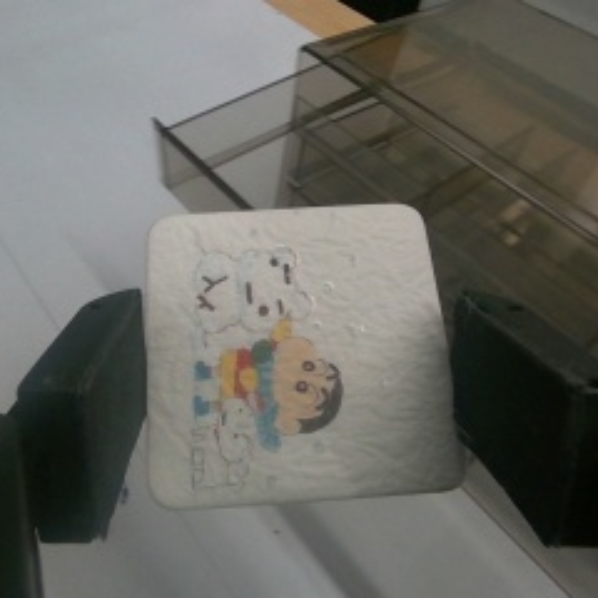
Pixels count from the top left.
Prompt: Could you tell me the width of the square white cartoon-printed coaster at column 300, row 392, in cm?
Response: 4.9

